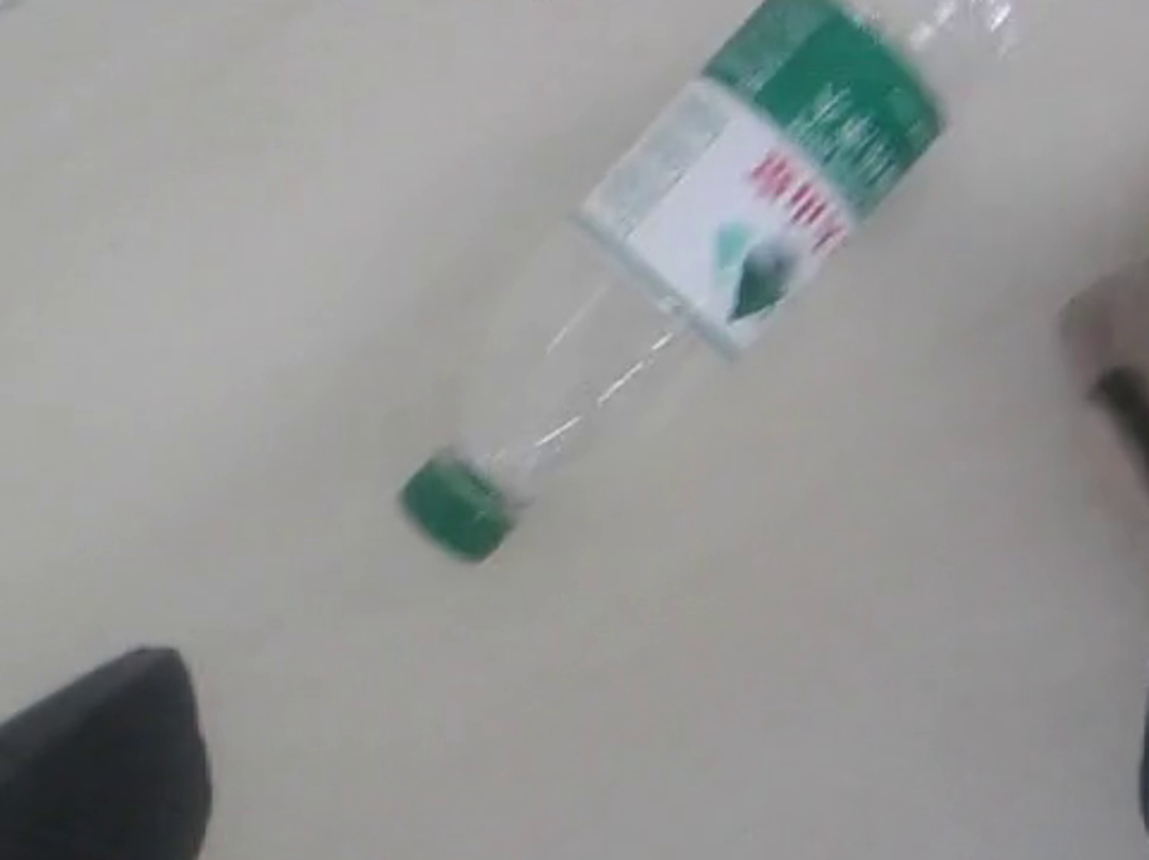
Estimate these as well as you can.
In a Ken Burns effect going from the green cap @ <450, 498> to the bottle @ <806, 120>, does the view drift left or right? Right
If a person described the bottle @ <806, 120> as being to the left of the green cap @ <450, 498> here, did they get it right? No
